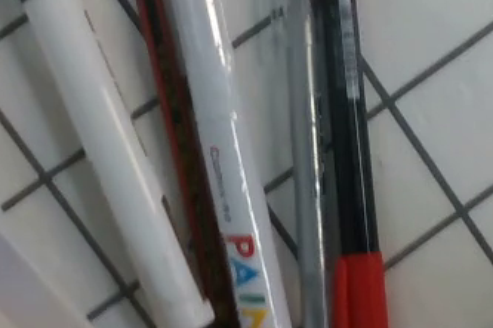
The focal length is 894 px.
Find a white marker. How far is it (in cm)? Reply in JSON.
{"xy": [105, 167], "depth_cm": 24.8}
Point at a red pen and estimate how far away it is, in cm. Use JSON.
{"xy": [345, 161], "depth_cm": 25.6}
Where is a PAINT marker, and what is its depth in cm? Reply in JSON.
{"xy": [239, 249], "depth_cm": 25.2}
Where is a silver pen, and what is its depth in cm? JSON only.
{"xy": [304, 173], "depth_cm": 25.8}
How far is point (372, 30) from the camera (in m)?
0.264
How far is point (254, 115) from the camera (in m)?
0.263
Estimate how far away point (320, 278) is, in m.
0.259
